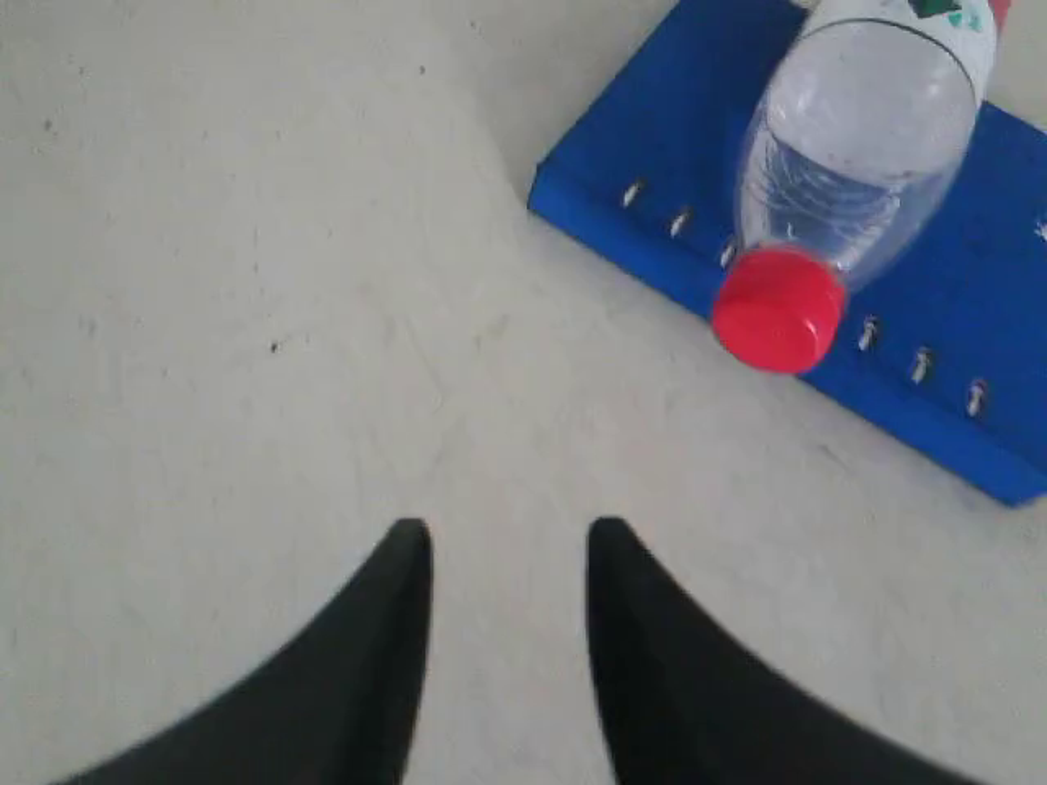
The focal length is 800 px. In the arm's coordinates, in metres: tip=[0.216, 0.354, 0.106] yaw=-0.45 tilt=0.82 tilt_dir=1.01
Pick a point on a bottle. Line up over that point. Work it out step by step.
Bottle: at (859, 148)
Where the gripper would land: (458, 658)
Offset right in the picture ~ 0.112 m
Offset up in the picture ~ 0.145 m
Picture right, in the arm's axes = (cos(yaw), sin(yaw)) = (cos(-0.45), sin(-0.45)) = (0.900, -0.435)
Picture up, in the arm's axes = (-sin(yaw), cos(yaw)) = (0.435, 0.900)
Move = offset right * picture right + offset up * picture up = 0.112 * (0.900, -0.435) + 0.145 * (0.435, 0.900) = (0.164, 0.082) m
Target = tip + move = (0.216, 0.354) + (0.164, 0.082) = (0.380, 0.436) m
Length of the move = sqrt(0.164**2 + 0.082**2) = 0.183 m
Lined up before moving (within 0.02 m)? 0.183 >= 0.02, so no
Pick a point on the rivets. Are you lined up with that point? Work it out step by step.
Rivets: at (867, 332)
Where the gripper would land: (458, 658)
Offset right in the picture ~ 0.128 m
Offset up in the picture ~ 0.102 m
Picture right, in the arm's axes = (cos(yaw), sin(yaw)) = (cos(-0.45), sin(-0.45)) = (0.900, -0.435)
Picture up, in the arm's axes = (-sin(yaw), cos(yaw)) = (0.435, 0.900)
Move = offset right * picture right + offset up * picture up = 0.128 * (0.900, -0.435) + 0.102 * (0.435, 0.900) = (0.160, 0.036) m
Target = tip + move = (0.216, 0.354) + (0.160, 0.036) = (0.376, 0.390) m
Length of the move = sqrt(0.160**2 + 0.036**2) = 0.164 m
Lined up (within 0.02 m)? 0.164 >= 0.02, so no
